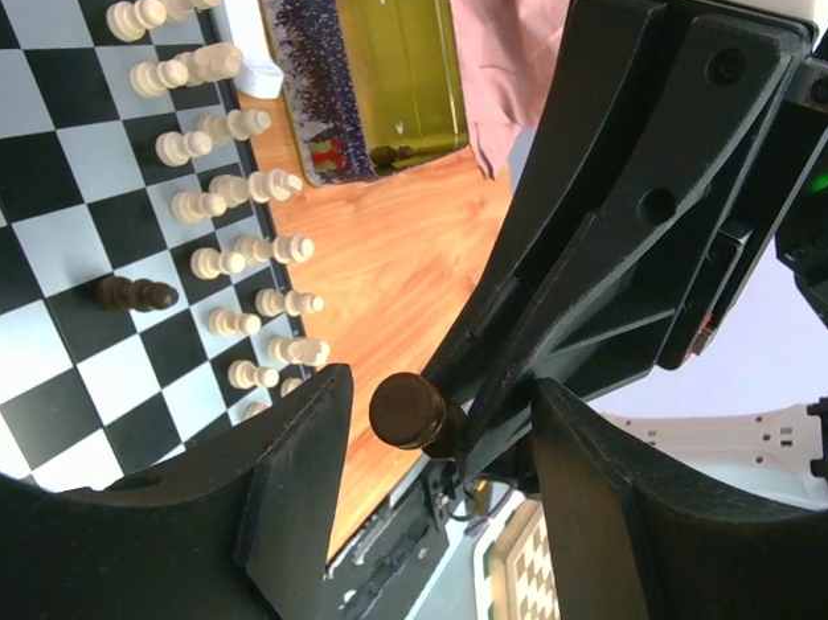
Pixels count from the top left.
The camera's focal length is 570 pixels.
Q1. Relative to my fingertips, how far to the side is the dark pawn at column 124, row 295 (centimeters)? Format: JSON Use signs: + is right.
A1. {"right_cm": -13.8}

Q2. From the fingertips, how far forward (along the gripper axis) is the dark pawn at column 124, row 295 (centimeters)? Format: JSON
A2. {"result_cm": 7.8}

